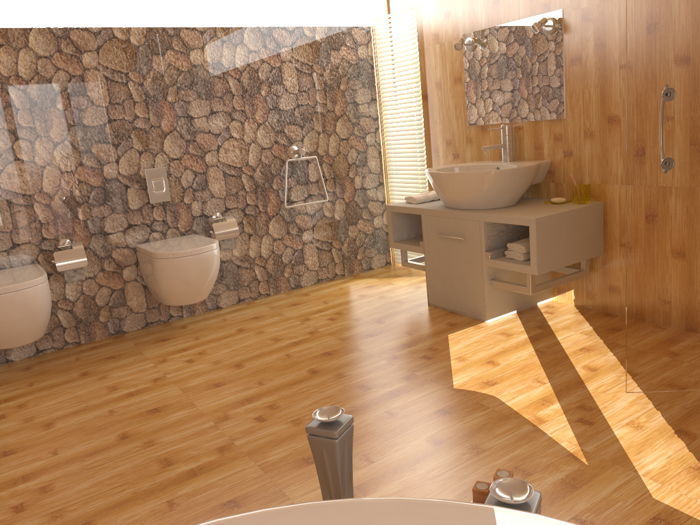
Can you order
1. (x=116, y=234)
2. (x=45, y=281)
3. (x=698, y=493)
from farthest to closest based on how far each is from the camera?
(x=116, y=234) → (x=45, y=281) → (x=698, y=493)

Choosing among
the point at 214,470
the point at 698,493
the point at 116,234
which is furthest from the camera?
the point at 116,234

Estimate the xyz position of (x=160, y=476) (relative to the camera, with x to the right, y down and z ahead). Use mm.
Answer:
(-628, 707, 2005)

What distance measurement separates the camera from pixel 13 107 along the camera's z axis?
10.2ft

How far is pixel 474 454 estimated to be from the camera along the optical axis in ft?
6.36

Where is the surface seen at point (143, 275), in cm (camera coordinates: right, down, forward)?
(-120, 8, 352)

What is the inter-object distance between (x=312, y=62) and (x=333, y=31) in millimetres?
264

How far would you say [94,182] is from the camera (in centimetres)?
336

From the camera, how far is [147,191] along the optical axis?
11.6 feet

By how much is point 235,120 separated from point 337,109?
749 millimetres

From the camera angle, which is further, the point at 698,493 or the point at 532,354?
the point at 532,354

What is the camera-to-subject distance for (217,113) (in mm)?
3686

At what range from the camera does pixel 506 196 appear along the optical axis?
3.07 m

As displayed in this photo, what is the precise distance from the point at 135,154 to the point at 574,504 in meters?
2.88

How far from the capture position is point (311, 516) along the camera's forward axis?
1.97ft

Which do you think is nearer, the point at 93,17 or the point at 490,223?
the point at 490,223

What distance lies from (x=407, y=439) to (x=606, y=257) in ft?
5.21

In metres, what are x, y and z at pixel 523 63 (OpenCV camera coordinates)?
(0.92, -1.06, 3.21)

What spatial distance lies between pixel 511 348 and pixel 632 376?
653mm

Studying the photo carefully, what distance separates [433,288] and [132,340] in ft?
5.69

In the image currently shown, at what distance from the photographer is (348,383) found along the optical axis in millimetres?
2575

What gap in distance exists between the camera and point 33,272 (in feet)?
9.86

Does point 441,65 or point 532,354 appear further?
point 441,65
